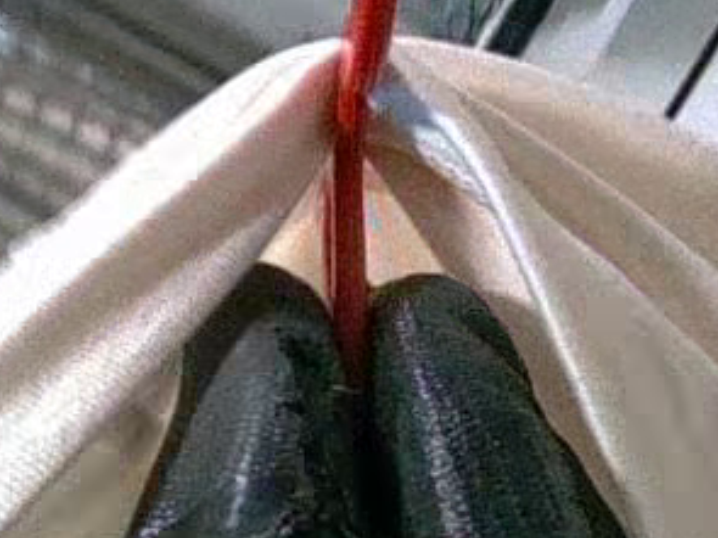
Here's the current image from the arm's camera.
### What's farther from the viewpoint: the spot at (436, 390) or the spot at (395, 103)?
The spot at (395, 103)

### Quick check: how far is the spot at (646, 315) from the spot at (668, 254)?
0.011 m

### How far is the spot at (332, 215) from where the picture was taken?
0.096 m

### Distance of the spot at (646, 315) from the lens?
0.102 m

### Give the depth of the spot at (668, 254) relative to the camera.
0.110 m

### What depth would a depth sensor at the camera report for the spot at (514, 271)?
0.099 m

